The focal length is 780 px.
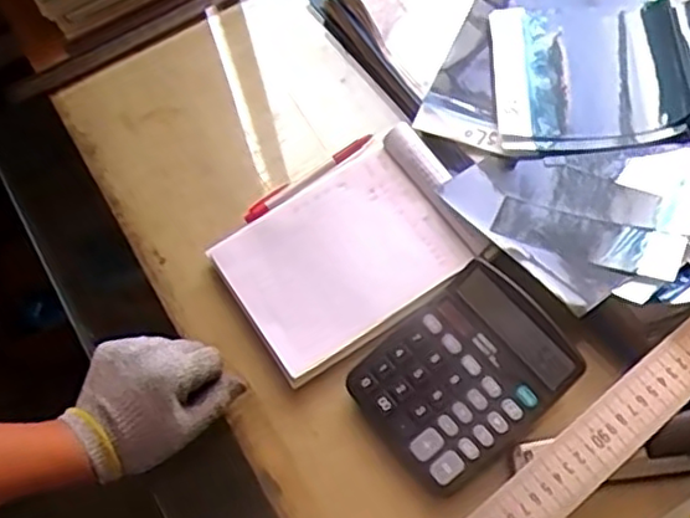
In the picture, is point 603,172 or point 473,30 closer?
point 603,172

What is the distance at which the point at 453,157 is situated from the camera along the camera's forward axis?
672mm

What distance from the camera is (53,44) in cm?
73.8

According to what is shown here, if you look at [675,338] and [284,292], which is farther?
[284,292]

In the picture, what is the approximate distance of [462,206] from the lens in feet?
2.079

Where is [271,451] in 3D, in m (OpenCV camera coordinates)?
(-0.055, 0.143, 0.581)

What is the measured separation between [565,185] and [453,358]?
0.562ft

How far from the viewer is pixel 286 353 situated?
59.5cm

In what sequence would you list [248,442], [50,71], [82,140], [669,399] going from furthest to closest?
[50,71] > [82,140] > [248,442] > [669,399]

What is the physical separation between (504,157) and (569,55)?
0.116m

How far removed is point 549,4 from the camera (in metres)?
0.734

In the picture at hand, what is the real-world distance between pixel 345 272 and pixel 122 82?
278 mm

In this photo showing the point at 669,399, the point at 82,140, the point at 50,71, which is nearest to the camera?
the point at 669,399

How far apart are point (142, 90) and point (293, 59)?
18.5cm

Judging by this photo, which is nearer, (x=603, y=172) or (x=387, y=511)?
(x=387, y=511)

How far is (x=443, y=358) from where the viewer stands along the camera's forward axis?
1.895 feet

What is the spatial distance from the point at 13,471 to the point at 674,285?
0.467m

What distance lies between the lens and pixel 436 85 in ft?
2.333

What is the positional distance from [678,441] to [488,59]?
1.280ft

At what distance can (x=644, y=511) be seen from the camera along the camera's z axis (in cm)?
55.4

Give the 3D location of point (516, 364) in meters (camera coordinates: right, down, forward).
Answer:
(0.125, 0.077, 0.567)

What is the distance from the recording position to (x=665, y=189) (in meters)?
0.601

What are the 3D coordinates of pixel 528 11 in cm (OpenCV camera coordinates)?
(17.1, -23.1, 72.7)
